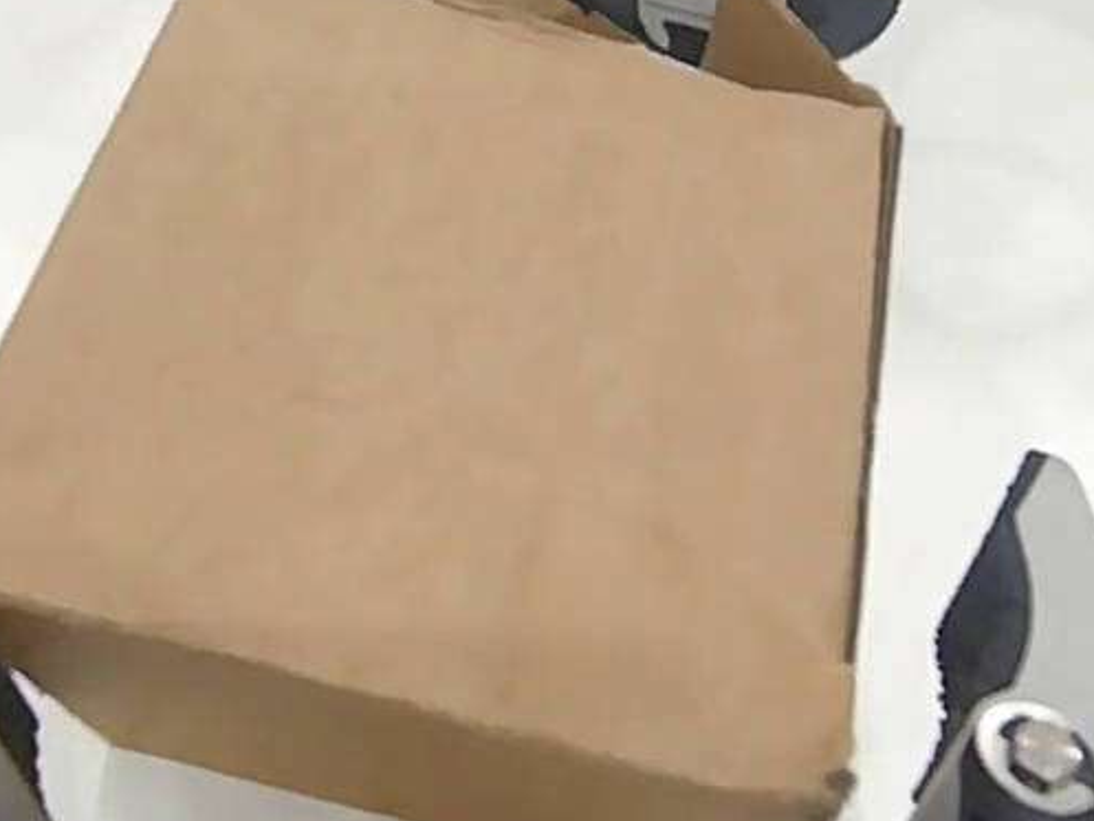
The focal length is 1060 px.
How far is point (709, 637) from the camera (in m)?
0.087
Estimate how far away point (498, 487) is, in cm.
9.1
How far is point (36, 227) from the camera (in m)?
0.196
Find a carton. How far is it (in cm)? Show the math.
Pixel: (417, 434)
Edge pixels: (50, 253), (867, 468)
Span in pixels = √((867 − 50)² + (468 − 253)²) = 845 px
Actual span ≈ 7.9 cm
Distance = focal length × actual span / span in pixels = 1060 × 7.9 / 845 = 9.9 cm
